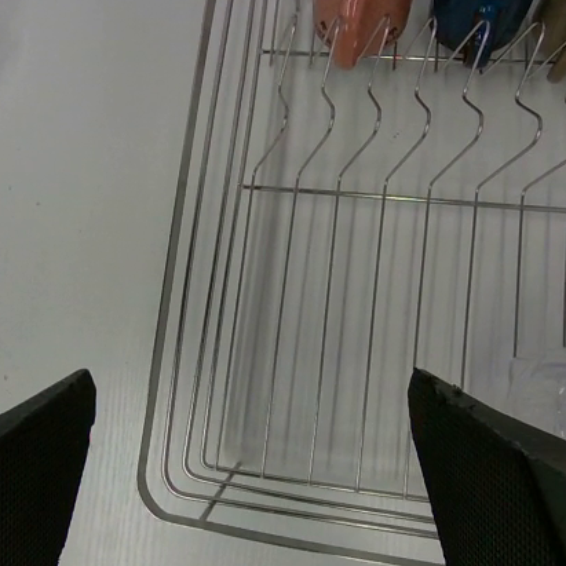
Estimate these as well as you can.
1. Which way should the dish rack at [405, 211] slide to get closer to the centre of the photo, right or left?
left
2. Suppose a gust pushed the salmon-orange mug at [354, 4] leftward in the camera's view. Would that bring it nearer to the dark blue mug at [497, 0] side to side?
no
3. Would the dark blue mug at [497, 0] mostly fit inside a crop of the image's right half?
yes
